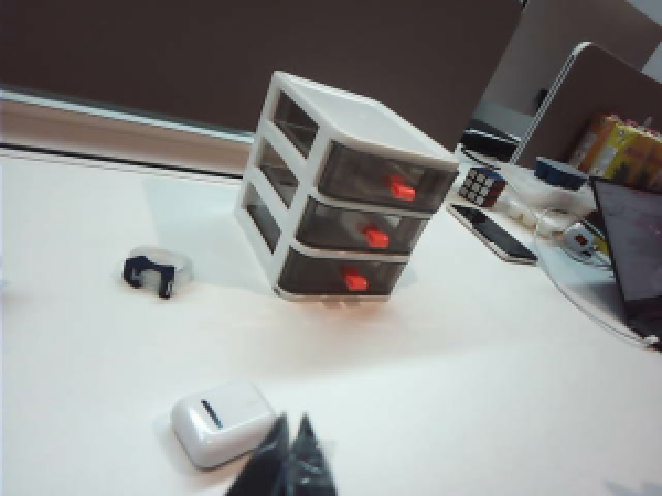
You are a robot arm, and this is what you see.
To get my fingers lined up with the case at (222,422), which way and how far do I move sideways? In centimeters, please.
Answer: left by 5.6
